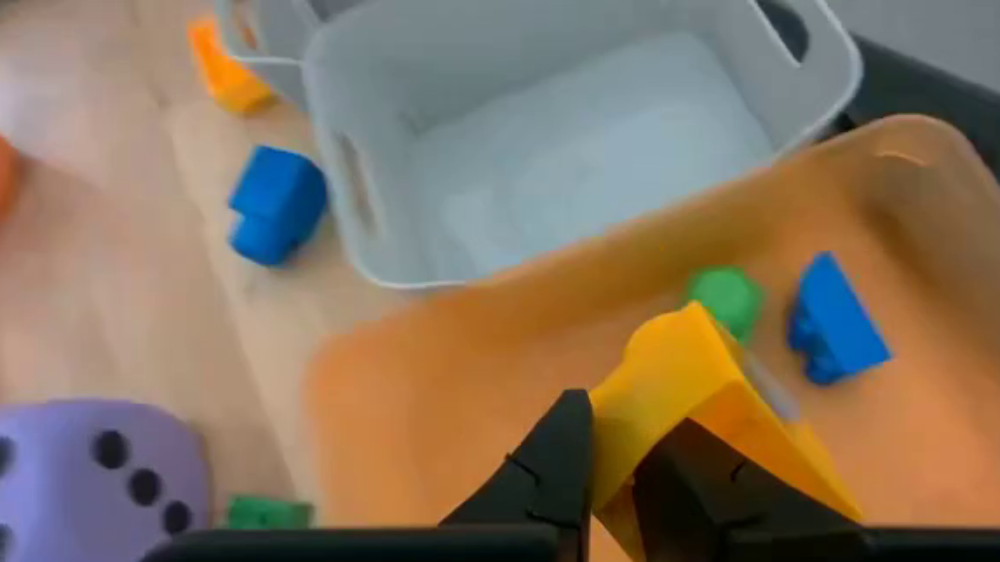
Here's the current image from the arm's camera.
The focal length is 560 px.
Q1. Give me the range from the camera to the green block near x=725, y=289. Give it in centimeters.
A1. about 22.0cm

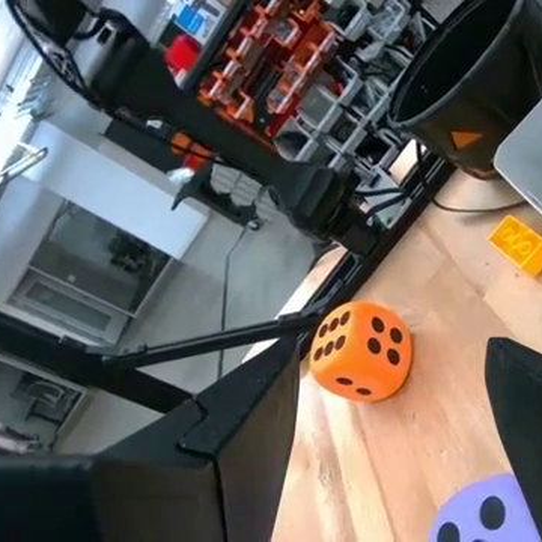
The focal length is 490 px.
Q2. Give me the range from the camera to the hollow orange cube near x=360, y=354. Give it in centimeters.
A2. about 46.8cm

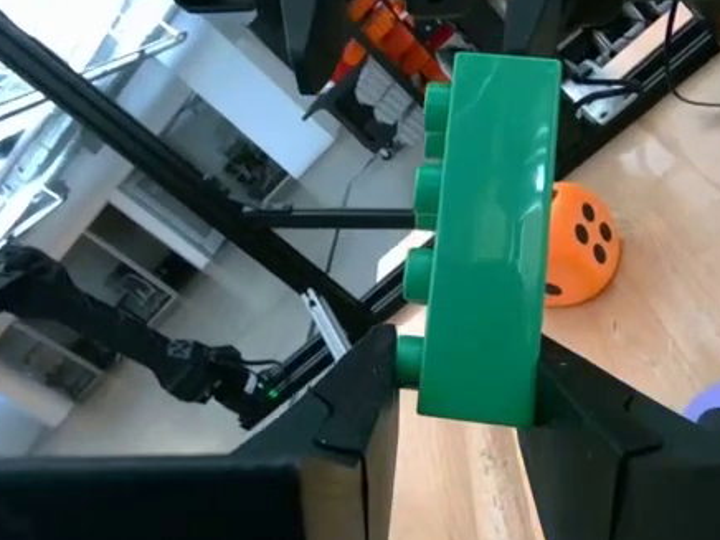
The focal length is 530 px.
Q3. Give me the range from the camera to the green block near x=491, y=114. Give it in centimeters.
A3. about 9.3cm

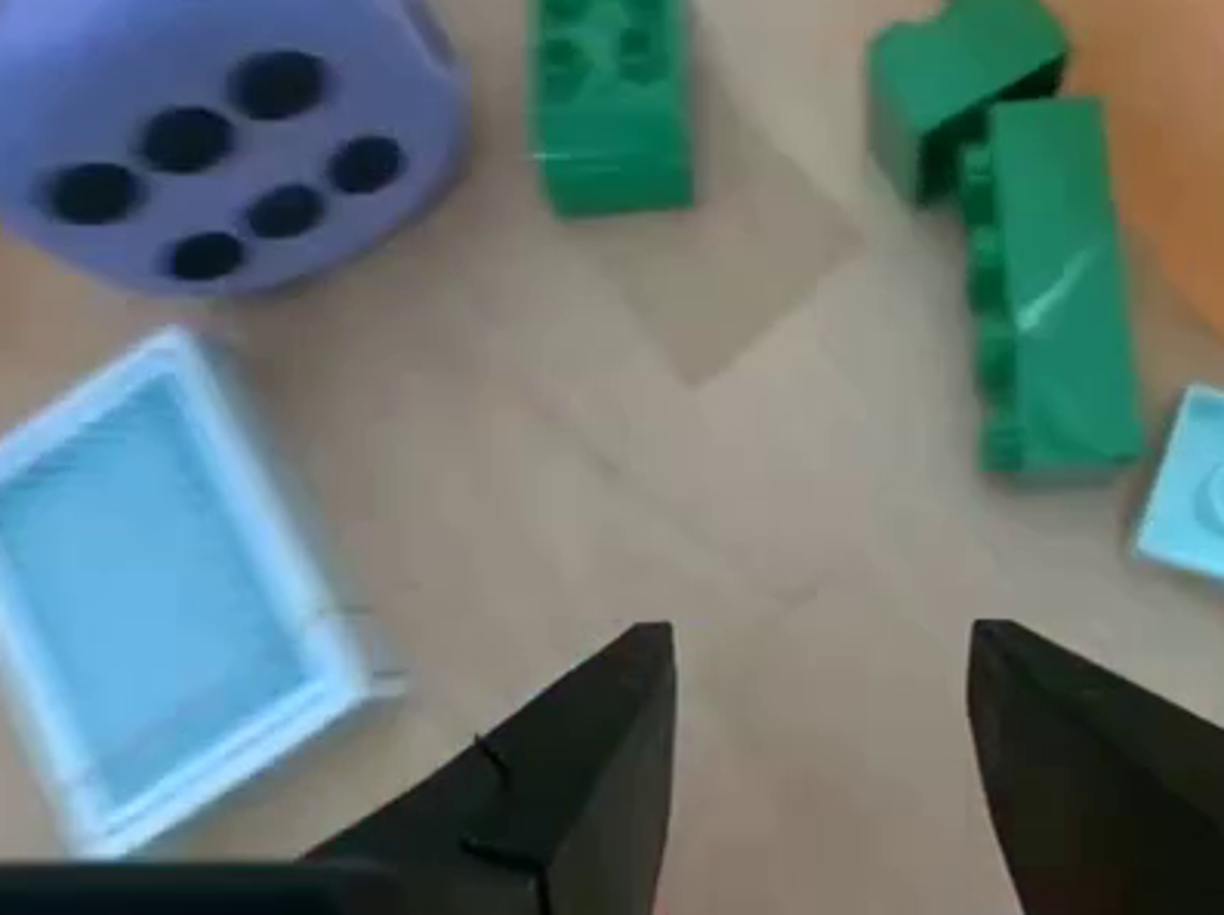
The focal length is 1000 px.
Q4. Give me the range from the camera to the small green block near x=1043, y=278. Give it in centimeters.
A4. about 16.3cm

